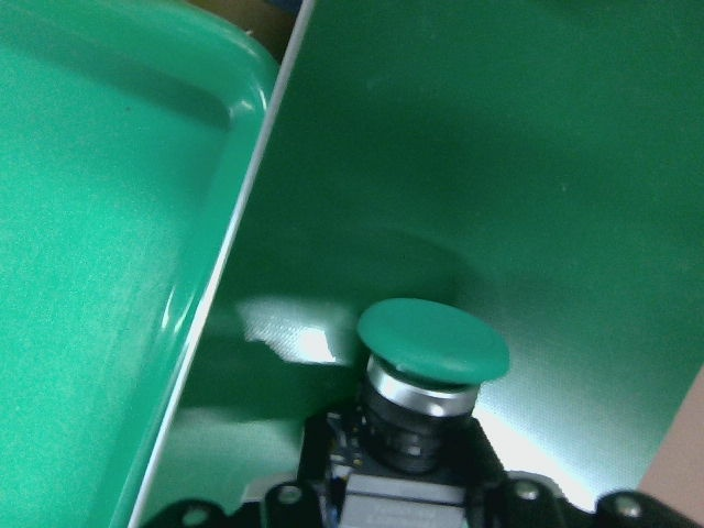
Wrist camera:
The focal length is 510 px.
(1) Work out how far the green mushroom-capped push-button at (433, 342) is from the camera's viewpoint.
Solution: Approximately 5 in
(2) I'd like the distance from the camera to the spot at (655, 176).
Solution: Approximately 6 in
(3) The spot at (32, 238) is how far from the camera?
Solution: Approximately 7 in
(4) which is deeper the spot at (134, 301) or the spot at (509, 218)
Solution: The spot at (134, 301)
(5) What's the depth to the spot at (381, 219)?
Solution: Approximately 5 in
